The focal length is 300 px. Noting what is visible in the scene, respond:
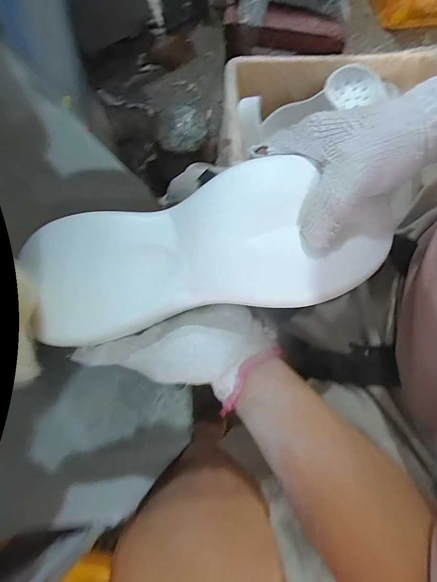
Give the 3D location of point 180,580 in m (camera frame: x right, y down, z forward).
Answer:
(-0.029, 0.215, 0.224)

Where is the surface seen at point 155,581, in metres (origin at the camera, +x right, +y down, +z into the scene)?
(-0.047, 0.219, 0.227)

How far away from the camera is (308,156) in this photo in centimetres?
23.9

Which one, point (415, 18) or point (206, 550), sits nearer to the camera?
point (206, 550)

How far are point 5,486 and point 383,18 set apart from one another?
1.942m

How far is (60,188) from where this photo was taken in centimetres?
44.4

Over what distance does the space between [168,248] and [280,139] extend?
0.425 feet

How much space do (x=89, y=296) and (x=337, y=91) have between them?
28.68 inches

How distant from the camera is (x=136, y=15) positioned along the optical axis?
0.647 m

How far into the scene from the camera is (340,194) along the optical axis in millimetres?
215

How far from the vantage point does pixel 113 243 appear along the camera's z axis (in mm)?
232

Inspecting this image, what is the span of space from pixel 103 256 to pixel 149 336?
0.076 metres

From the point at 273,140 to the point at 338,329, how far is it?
0.218 m

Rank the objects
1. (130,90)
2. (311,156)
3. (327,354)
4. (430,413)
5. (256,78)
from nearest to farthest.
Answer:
(311,156) < (430,413) < (327,354) < (256,78) < (130,90)

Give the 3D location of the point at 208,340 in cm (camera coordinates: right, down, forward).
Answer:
(-0.8, 4.0, 24.0)

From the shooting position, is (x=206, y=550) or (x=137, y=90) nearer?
(x=206, y=550)

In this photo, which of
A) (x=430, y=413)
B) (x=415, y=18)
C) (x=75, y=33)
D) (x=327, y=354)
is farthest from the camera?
(x=415, y=18)

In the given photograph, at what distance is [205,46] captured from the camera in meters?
1.223

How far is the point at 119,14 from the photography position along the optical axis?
633 mm

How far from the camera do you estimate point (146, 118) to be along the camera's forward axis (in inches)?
44.15

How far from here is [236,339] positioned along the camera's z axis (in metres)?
0.247

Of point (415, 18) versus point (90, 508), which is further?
point (415, 18)

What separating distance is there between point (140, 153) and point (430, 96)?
101.3cm
